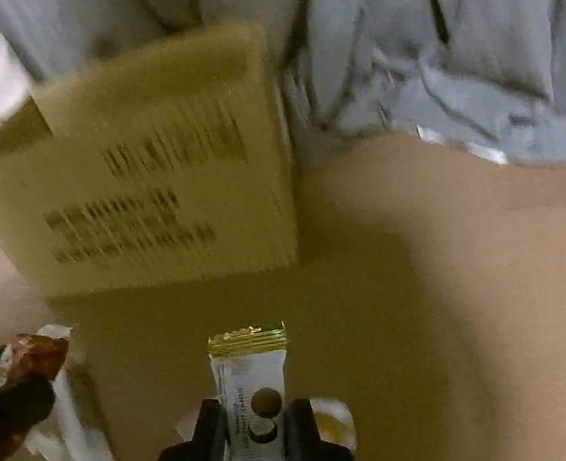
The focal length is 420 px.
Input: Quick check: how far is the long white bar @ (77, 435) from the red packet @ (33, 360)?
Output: 0.127 metres
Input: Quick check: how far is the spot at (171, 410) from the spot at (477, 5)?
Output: 0.401 metres
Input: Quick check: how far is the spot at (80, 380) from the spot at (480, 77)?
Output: 0.457 metres
